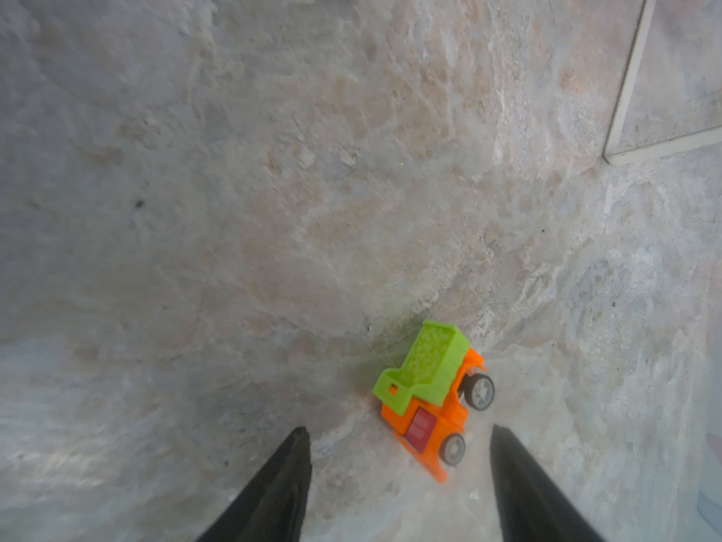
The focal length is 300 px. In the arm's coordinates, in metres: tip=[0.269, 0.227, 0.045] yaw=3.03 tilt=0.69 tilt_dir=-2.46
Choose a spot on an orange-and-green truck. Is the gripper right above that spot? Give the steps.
Orange-and-green truck: pixel (431, 399)
Where the gripper would land: (355, 404)
Gap right in the image ≈ 0.019 m
Gap up in the image ≈ 0.006 m
Image right, in the arm's axes = (cos(yaw), sin(yaw)) = (cos(3.03), sin(3.03)) = (-0.994, 0.111)
Image up, in the arm's axes = (-sin(yaw), cos(yaw)) = (-0.111, -0.994)
Move = gap right × image right + gap up × image up = 0.019 × (-0.994, 0.111) + 0.006 × (-0.111, -0.994) = (-0.020, -0.004) m
Goal = tip + move = (0.269, 0.227) + (-0.020, -0.004) = (0.249, 0.223) m
Distance to move = √((-0.020)² + (-0.004)²) = 0.02040 m
Lined up (within 0.02 m)? 0.02040 ≥ 0.02, so no
